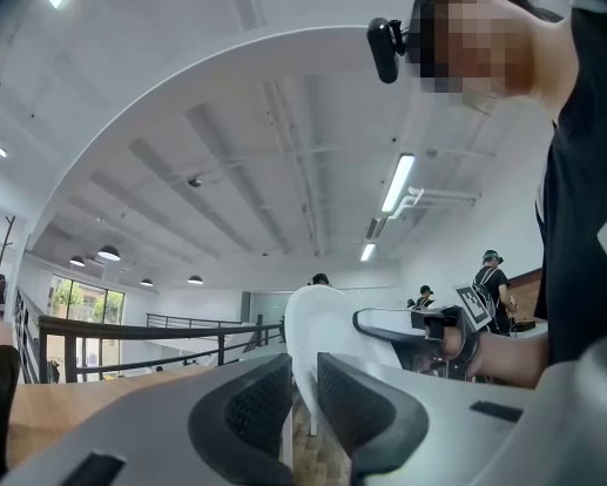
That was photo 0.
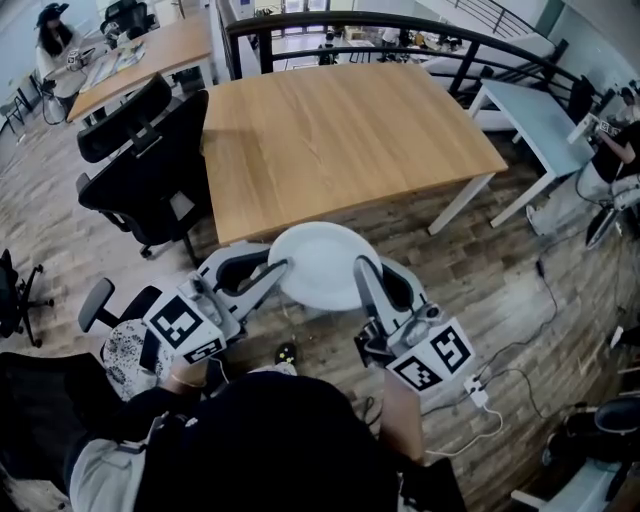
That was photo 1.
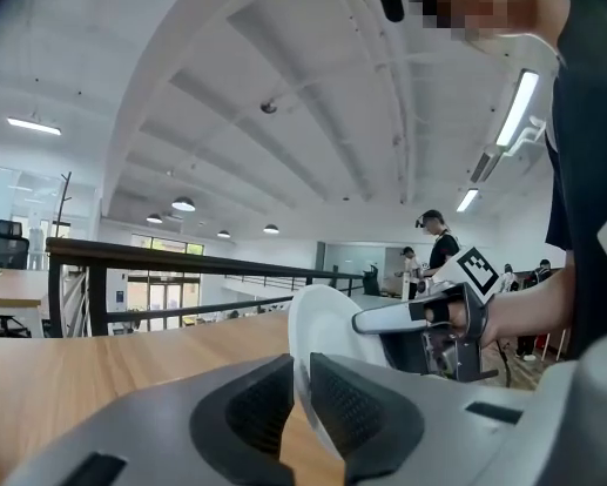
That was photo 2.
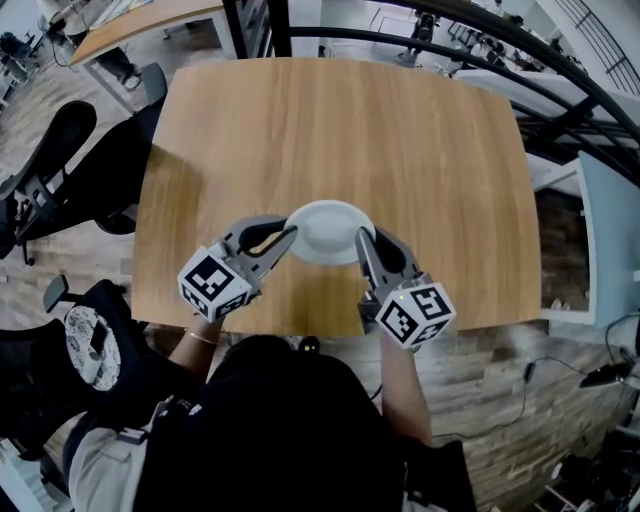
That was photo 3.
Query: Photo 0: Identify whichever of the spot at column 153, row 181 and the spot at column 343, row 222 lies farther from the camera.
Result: the spot at column 343, row 222
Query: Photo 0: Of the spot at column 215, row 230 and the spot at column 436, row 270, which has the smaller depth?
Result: the spot at column 436, row 270
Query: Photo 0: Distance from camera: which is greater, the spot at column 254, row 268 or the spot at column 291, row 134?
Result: the spot at column 254, row 268
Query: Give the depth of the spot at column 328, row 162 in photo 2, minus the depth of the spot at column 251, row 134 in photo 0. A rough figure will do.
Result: 1.7 m
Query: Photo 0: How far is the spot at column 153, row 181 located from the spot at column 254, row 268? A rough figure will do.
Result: approx. 4.3 m
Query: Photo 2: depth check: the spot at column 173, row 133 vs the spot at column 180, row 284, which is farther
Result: the spot at column 180, row 284
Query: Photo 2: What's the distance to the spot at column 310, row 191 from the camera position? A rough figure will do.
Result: approx. 5.8 m
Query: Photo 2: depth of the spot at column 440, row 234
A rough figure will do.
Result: approx. 1.5 m
